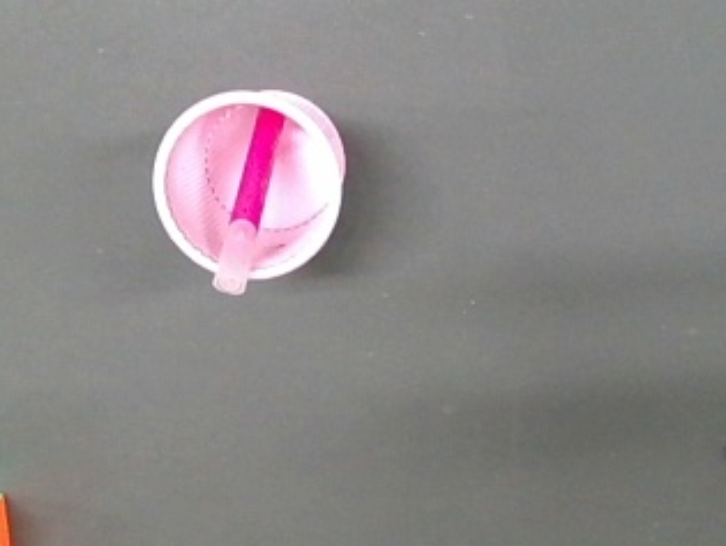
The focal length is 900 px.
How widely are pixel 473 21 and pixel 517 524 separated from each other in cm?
31.5

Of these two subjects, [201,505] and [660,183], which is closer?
[660,183]

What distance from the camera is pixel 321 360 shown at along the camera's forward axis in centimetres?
55.5

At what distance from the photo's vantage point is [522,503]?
1.877 ft

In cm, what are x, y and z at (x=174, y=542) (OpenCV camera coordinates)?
(-12.6, 18.0, 58.8)

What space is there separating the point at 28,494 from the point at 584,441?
363 millimetres

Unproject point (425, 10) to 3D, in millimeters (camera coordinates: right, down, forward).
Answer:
(35, -145, 504)

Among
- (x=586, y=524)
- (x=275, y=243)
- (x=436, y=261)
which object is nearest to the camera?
(x=275, y=243)

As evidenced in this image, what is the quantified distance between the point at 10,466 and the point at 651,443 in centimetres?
41.4

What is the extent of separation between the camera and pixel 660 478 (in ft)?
1.853

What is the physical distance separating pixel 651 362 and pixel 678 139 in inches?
5.38

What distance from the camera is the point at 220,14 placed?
50.9 cm

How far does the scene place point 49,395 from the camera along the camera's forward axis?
22.31 inches

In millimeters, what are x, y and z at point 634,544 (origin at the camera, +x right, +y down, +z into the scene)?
(181, 180, 577)

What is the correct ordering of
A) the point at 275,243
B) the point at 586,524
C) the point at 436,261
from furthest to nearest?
1. the point at 586,524
2. the point at 436,261
3. the point at 275,243

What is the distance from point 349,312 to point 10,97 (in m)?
0.231

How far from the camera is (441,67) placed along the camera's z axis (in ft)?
1.677

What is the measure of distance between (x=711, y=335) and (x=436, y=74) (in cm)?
23.0

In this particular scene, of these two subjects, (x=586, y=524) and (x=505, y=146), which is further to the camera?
(x=586, y=524)

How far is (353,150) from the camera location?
52.4 cm

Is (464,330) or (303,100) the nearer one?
(303,100)

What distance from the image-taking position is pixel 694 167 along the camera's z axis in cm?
51.9

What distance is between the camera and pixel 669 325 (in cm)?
54.1
